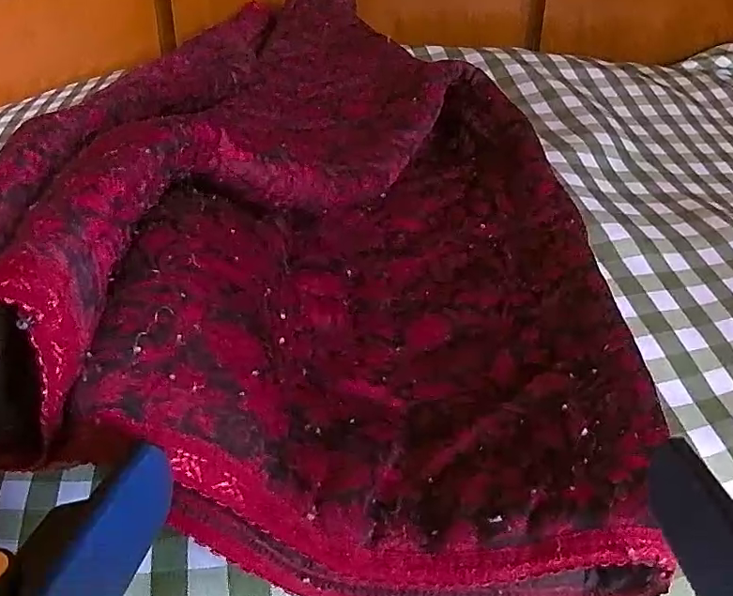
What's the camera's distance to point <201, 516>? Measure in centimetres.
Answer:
Depth: 12.7 cm.
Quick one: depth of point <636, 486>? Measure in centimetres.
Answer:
It's 14.6 cm away.
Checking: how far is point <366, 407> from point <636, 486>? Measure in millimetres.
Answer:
approx 90 mm
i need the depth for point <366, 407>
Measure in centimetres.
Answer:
Roughly 19.0 cm.
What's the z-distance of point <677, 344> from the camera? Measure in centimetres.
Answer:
The depth is 25.6 cm.
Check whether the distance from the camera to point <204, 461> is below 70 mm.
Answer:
no
